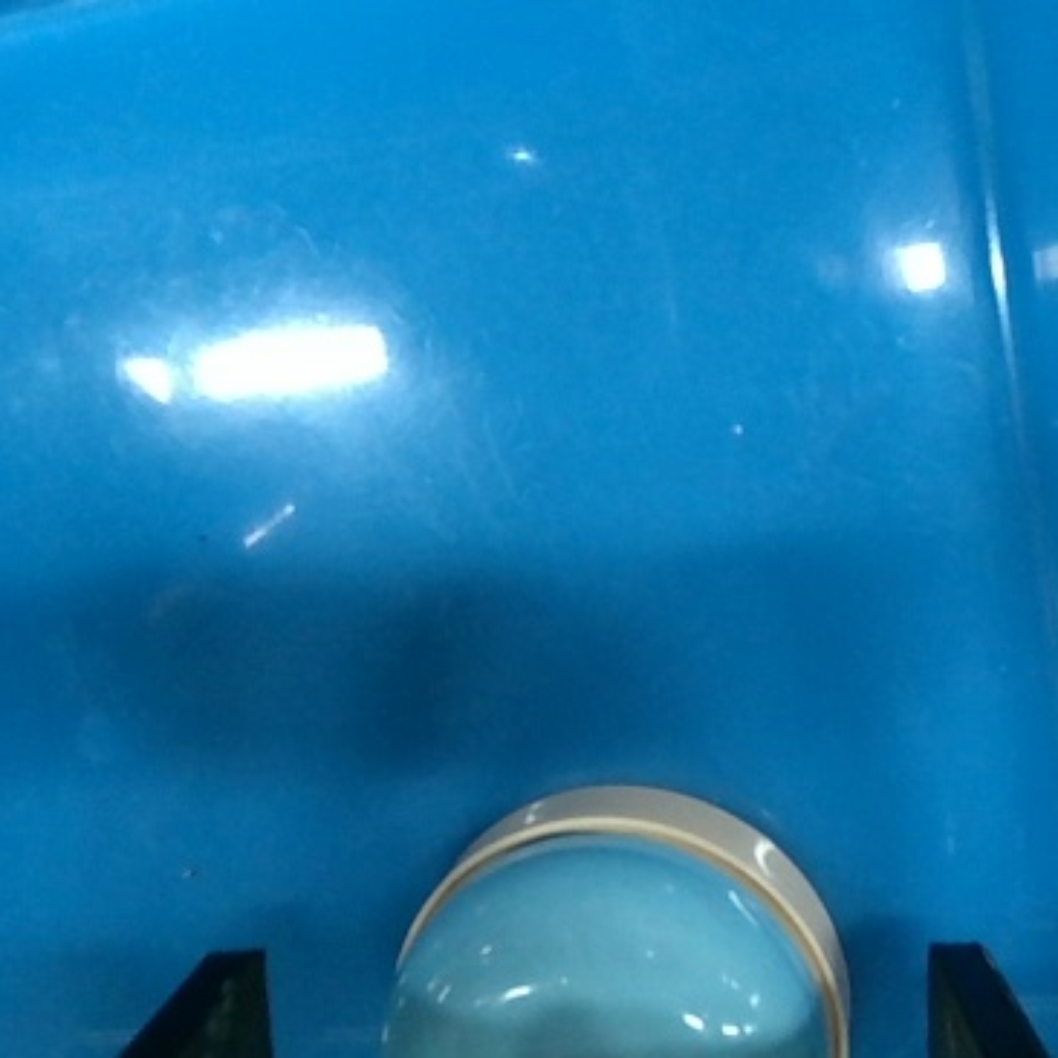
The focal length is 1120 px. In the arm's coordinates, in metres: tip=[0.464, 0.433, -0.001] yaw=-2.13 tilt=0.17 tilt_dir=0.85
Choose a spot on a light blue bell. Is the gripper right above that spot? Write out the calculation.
Light blue bell: at (617, 1030)
Where the gripper would land: (597, 966)
Offset right in the image ~ 0.008 m
Offset up in the image ~ 0.005 m, after correcting for the viewing angle (in raw pixels, the point is below the landing spot)
Image right, in the arm's axes = (cos(yaw), sin(yaw)) = (cos(-2.13), sin(-2.13)) = (-0.531, -0.848)
Image up, in the arm's axes = (-sin(yaw), cos(yaw)) = (0.848, -0.531)
Move = offset right * image right + offset up * image up = 0.008 * (-0.531, -0.848) + 0.005 * (0.848, -0.531) = (0.000, -0.009) m
New position = tip + move = (0.464, 0.433) + (0.000, -0.009) = (0.464, 0.424) m
Length of the move = sqrt(0.000**2 + (-0.009)**2) = 0.009 m
Lined up (within 0.02 m)? 0.009 < 0.02, so yes
